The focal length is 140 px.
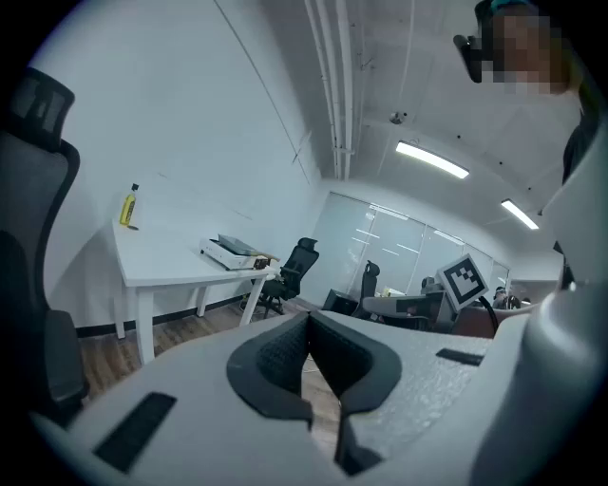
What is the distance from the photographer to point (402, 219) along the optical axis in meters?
2.721

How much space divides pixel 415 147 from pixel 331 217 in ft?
6.665

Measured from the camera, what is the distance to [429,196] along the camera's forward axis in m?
2.615

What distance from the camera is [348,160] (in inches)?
95.51

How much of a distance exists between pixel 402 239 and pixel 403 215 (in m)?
0.528

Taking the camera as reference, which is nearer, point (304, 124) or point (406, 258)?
point (304, 124)

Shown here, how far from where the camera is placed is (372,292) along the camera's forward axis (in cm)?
164.6

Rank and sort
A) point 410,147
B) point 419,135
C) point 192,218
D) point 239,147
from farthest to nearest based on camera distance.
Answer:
point 419,135
point 410,147
point 239,147
point 192,218

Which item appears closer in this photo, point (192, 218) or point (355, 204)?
point (192, 218)

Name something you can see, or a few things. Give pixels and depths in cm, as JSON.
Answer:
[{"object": "table", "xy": [171, 258], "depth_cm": 44.3}]

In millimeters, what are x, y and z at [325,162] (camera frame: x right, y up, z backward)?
(475, 1837, -3062)

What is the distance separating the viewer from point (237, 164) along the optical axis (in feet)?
3.529

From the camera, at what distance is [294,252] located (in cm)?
212.7

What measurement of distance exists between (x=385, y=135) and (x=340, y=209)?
1873 millimetres

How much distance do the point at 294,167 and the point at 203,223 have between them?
1485mm

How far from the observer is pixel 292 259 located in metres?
2.067

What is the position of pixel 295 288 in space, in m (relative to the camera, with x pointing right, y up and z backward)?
(-0.109, -0.569, -1.707)

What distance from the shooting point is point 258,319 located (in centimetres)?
155.4
